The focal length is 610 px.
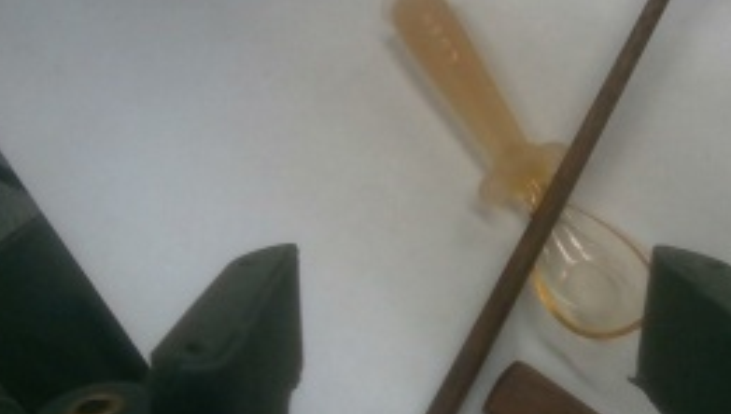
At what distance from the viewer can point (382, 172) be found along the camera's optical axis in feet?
0.616

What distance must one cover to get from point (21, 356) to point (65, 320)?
31mm

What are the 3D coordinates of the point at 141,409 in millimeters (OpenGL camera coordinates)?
(-24, -22, -66)

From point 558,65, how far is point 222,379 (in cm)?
15.4

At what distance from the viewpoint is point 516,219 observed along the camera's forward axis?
0.556 feet

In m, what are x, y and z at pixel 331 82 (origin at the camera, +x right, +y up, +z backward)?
(-0.011, 0.041, -0.208)

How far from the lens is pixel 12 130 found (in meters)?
0.239

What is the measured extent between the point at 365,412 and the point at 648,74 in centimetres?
12.8

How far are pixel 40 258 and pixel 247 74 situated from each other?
0.799ft

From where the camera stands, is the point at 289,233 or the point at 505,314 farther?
the point at 289,233

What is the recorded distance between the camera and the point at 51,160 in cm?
22.7

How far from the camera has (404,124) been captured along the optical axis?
193 mm

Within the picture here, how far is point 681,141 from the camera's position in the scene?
166mm

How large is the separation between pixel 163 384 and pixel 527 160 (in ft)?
0.422

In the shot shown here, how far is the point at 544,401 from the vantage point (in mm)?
138

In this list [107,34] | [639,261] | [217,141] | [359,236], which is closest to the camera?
[639,261]

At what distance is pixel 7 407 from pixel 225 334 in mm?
235

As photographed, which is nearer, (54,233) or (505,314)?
(505,314)

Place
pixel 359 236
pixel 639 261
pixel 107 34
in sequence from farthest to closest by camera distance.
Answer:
pixel 107 34
pixel 359 236
pixel 639 261

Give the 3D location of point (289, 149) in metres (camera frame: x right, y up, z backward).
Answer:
(-0.024, 0.018, -0.201)

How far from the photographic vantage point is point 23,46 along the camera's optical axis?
0.257 metres

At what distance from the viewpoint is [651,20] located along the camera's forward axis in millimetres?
184

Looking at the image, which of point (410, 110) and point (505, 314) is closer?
point (505, 314)
